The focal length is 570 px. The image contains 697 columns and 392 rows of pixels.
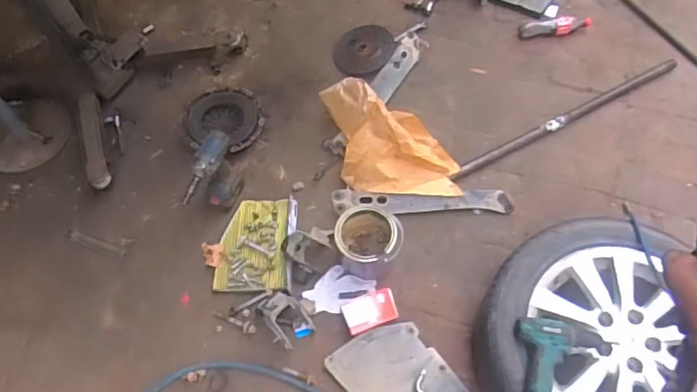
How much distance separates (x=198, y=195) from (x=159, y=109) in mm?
385

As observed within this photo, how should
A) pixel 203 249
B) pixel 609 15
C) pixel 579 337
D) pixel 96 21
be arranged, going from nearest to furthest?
pixel 579 337 → pixel 203 249 → pixel 609 15 → pixel 96 21

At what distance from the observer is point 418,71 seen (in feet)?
5.582

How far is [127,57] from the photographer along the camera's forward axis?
4.626 feet

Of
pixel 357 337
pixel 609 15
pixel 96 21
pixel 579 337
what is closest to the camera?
pixel 579 337

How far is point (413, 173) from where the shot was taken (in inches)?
59.06

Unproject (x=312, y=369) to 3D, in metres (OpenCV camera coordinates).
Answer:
(-0.086, 0.415, 1.366)

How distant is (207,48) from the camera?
1746 mm

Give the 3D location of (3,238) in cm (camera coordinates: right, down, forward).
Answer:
(-96.2, 11.9, 159.1)

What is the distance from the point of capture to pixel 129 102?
5.703 ft

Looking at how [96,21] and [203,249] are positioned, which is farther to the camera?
[96,21]

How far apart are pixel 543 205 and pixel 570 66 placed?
1.440 ft

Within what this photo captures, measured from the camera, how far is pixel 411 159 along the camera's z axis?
4.902 ft

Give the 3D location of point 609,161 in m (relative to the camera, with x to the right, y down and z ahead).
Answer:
(0.700, -0.092, 1.527)

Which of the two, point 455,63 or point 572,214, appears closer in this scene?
point 572,214

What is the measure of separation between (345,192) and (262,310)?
0.369 meters

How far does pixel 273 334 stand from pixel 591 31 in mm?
1247

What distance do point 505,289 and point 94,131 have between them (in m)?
1.225

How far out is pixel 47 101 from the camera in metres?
1.762

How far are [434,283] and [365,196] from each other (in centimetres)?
28.8

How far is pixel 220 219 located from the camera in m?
1.539

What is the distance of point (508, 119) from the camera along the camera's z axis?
1.591m

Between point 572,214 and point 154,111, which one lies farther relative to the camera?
point 154,111
